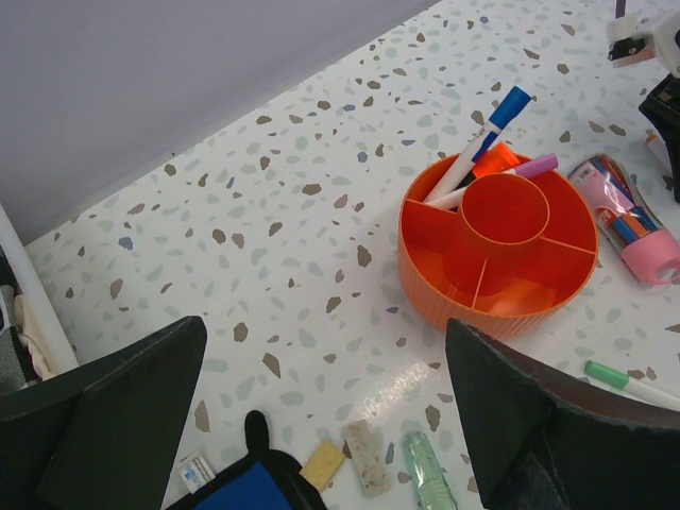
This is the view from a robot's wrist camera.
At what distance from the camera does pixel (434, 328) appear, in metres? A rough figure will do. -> 0.38 m
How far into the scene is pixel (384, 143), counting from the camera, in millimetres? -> 484 mm
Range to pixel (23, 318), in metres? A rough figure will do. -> 0.29 m
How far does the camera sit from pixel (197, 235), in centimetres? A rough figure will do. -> 44 cm
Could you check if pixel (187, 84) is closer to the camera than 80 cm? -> yes
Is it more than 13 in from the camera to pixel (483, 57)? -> yes
